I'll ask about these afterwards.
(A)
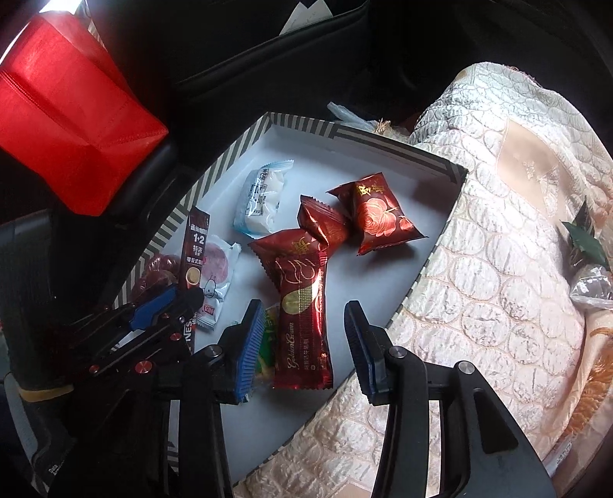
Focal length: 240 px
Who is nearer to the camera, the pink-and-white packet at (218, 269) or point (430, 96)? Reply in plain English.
The pink-and-white packet at (218, 269) is in front.
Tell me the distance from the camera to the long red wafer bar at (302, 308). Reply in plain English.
13.5 centimeters or so.
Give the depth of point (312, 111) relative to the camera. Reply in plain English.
The depth is 35.9 centimeters.
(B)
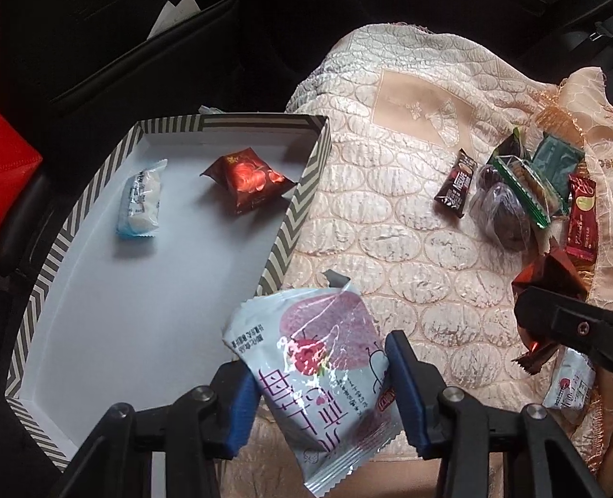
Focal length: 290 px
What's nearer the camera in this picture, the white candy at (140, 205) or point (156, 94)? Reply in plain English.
That's the white candy at (140, 205).
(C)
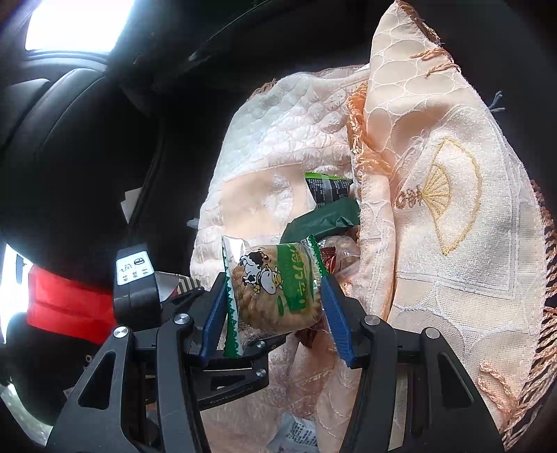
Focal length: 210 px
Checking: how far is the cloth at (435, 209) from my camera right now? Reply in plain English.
Around 9.1 centimeters.
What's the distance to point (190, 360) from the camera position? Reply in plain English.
Close to 6.2 centimeters.
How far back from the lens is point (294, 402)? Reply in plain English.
The depth is 14.2 centimeters.
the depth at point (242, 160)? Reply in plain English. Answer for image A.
25.0 centimeters.
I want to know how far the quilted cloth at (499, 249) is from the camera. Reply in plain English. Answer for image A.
That's 13.7 centimeters.
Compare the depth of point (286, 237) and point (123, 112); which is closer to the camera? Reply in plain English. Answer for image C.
It's point (286, 237).
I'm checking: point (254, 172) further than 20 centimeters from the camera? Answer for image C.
Yes.
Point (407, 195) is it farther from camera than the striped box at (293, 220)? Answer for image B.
Yes.
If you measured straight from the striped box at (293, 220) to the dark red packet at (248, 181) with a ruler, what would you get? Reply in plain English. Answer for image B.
They're about 5.0 centimeters apart.
